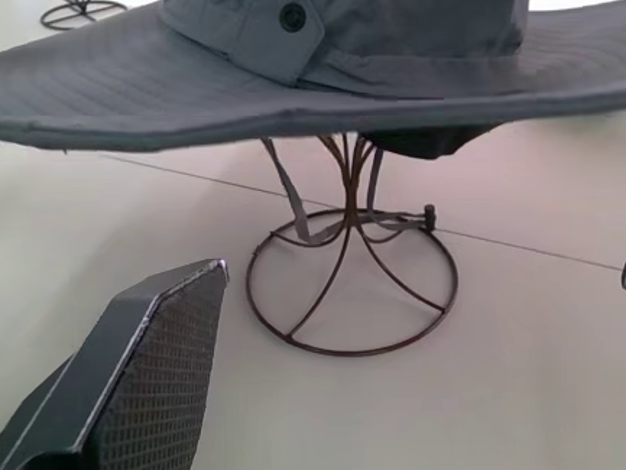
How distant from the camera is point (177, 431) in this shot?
78 mm

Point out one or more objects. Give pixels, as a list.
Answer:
- dark wire hat stand (352, 282)

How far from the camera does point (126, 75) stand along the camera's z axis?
0.661 feet

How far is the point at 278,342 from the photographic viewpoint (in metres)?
0.346

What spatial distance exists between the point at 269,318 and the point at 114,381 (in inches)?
11.71

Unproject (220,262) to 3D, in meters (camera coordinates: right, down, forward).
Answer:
(-0.016, 0.005, 0.100)

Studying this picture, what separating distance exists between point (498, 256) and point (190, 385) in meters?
0.339

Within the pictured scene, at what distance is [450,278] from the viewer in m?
0.378

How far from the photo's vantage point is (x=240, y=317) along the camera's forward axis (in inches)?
14.29

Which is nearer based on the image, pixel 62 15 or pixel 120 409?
pixel 120 409

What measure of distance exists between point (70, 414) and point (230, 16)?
0.544ft

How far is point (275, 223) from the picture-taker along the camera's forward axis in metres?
0.429

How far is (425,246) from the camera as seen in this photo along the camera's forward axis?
15.79 inches

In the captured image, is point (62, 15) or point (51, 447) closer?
point (51, 447)

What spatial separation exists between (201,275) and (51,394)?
31mm

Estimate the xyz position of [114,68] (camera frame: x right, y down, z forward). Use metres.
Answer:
(-0.071, -0.060, 0.208)

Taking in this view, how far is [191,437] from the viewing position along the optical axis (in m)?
0.083

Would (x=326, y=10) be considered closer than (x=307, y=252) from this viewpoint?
Yes
